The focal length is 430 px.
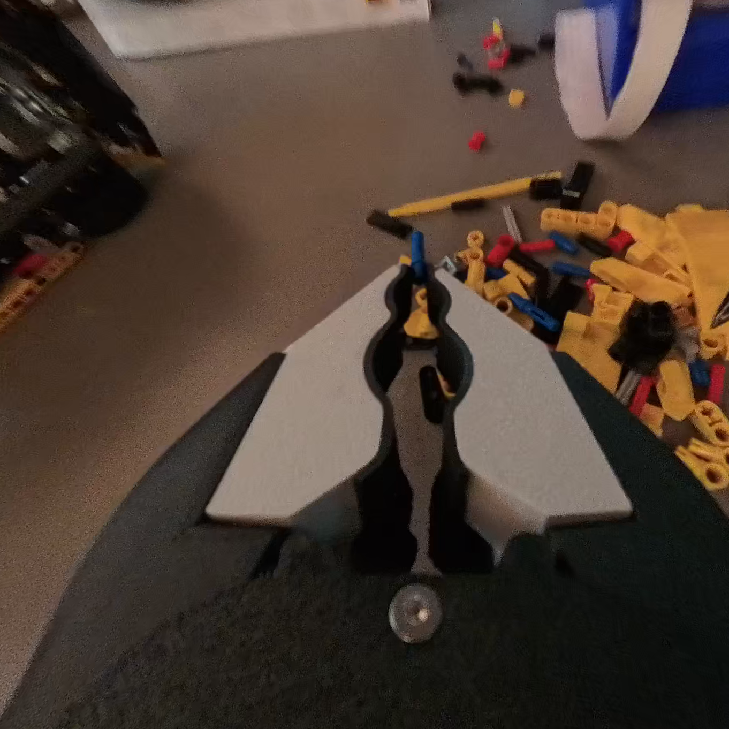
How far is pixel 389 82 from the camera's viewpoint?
0.257 meters

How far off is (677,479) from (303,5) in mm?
372

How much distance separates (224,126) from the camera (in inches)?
11.21

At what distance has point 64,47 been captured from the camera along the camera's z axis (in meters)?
0.215

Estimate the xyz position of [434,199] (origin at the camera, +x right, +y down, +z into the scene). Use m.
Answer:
(0.038, -0.088, 0.211)

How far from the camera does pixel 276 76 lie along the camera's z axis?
0.292 m

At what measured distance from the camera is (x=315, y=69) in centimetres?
28.4

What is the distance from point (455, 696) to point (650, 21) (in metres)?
0.211

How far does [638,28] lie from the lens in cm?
14.3

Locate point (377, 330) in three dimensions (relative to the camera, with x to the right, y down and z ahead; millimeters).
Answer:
(4, -9, 102)

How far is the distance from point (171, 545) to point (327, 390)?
3.4cm

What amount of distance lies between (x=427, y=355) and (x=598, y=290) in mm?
73

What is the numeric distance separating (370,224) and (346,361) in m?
0.142

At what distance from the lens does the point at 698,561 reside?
5.6 centimetres

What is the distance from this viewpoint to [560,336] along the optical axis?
157mm

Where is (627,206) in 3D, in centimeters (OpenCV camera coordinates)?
(11.6, -7.1, 16.7)

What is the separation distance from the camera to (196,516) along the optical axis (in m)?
0.071
